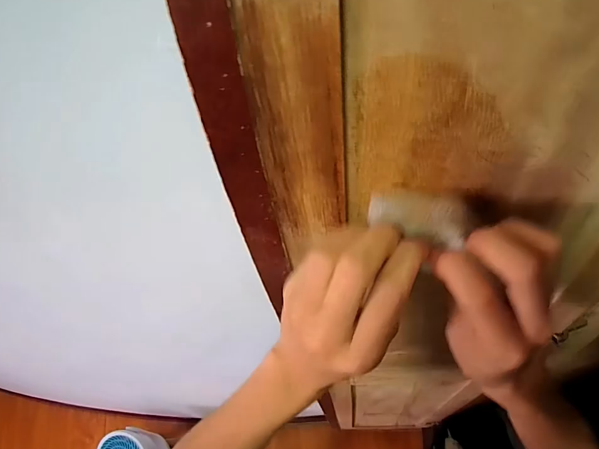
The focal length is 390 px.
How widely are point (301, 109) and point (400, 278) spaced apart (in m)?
0.101

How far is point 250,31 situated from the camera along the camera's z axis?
155mm

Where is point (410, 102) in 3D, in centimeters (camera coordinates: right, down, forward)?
(5.6, -6.3, 18.4)

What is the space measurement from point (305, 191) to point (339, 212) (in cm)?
2.9

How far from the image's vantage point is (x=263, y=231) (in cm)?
27.6

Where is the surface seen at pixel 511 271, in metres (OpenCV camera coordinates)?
(0.111, 0.026, 0.179)

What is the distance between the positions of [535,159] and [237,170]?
0.600ft

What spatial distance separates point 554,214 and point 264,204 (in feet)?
0.688

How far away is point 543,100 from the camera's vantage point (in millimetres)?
167

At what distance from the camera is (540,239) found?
179 mm

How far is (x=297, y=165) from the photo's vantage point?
0.725 feet

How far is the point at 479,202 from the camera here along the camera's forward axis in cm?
24.4

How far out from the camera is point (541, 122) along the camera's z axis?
0.583 ft

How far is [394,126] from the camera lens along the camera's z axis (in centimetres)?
19.8

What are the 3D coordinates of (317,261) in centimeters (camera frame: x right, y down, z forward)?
(0.9, 1.9, 20.0)

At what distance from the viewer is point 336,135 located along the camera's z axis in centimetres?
19.9
